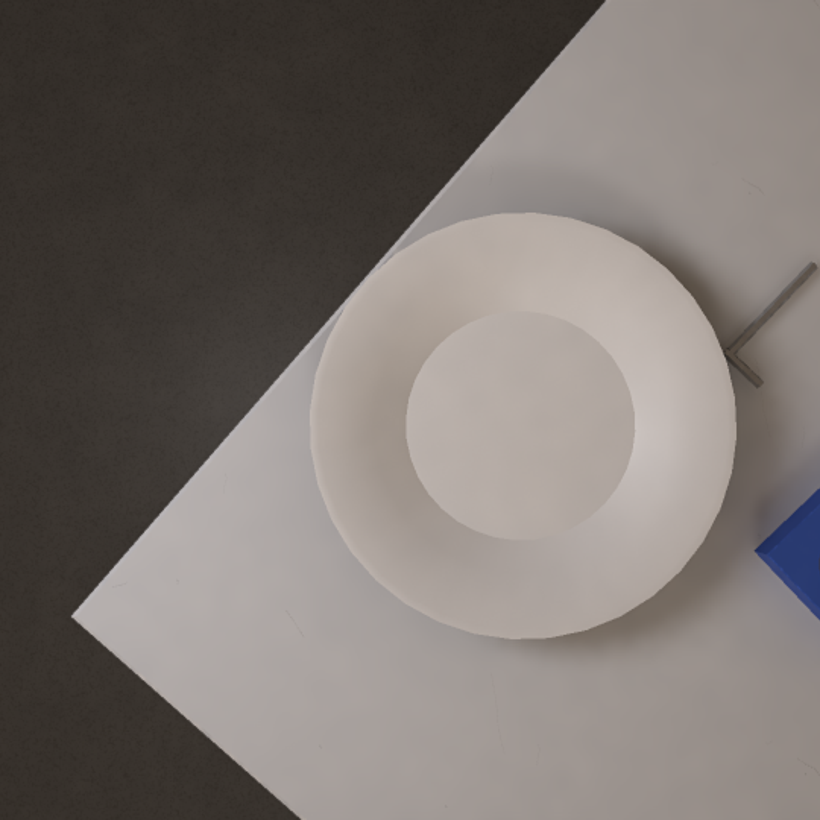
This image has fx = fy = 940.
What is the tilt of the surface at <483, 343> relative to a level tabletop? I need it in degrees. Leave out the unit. 0
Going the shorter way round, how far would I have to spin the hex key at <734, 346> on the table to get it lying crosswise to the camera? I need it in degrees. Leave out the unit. 46
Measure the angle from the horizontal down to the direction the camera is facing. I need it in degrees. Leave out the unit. 86
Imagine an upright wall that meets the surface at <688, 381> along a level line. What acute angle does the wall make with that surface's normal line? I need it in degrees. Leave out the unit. 24
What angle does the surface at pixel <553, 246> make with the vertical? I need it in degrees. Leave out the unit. 66
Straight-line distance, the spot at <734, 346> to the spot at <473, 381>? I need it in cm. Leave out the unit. 10
